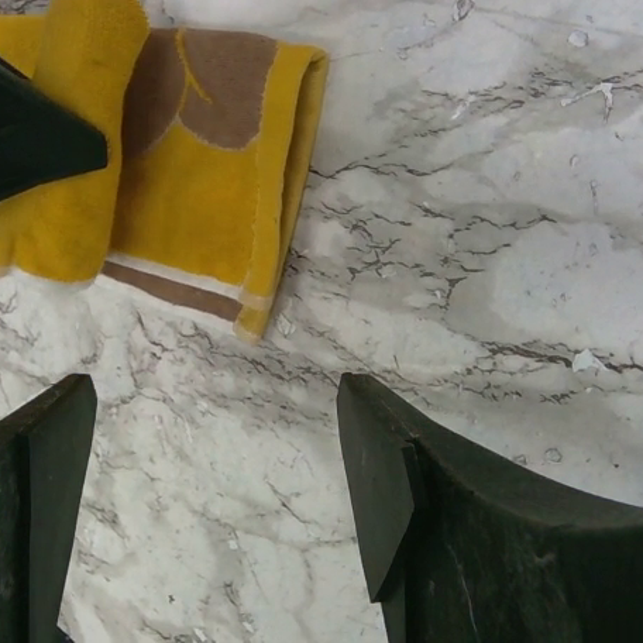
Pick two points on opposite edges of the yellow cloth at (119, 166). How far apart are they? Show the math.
Physical size ≈ 12.2 cm
Edge pixels: (90, 278), (155, 29)
Apparent size = √((155 - 90)² + (278 - 29)²) = 257 px
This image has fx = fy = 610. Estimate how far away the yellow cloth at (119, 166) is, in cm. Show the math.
Distance from the camera = focal length × physical size / apparent size = 610 × 12.2 / 257 = 29.0 cm
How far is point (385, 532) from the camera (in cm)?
10.7
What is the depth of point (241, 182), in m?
0.27
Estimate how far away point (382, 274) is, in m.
0.25
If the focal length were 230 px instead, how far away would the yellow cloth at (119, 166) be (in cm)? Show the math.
Distance from the camera = focal length × physical size / apparent size = 230 × 12.2 / 257 = 10.9 cm
